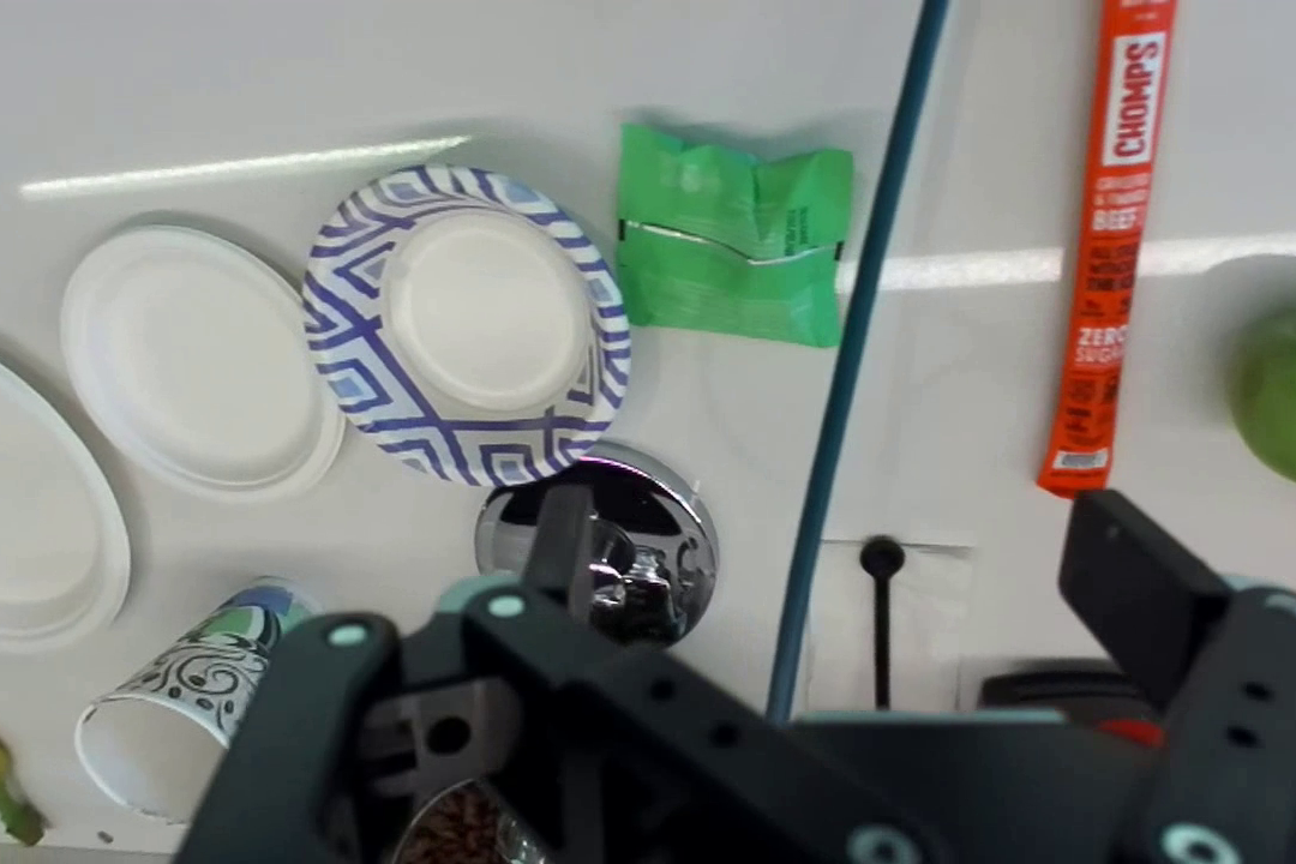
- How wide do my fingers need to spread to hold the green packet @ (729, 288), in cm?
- 10 cm, roughly.
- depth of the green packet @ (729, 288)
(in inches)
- Looks like 15 in.
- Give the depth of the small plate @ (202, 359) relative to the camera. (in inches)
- I'd estimate 18 in.
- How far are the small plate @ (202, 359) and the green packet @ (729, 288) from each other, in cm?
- Best guess: 28 cm.
